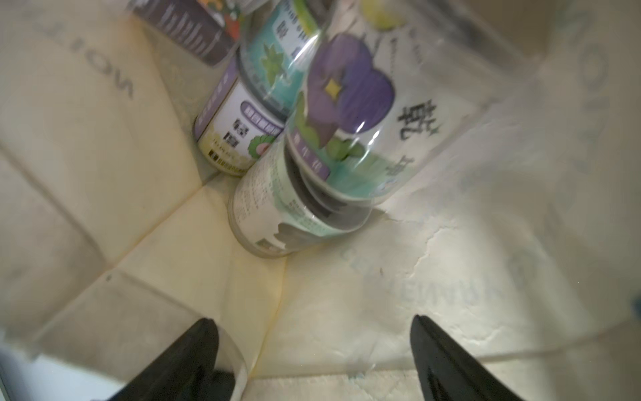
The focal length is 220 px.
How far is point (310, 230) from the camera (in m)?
0.144
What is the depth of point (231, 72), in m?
0.155
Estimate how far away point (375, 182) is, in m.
0.114
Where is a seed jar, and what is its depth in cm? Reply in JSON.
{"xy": [281, 220], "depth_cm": 14.8}
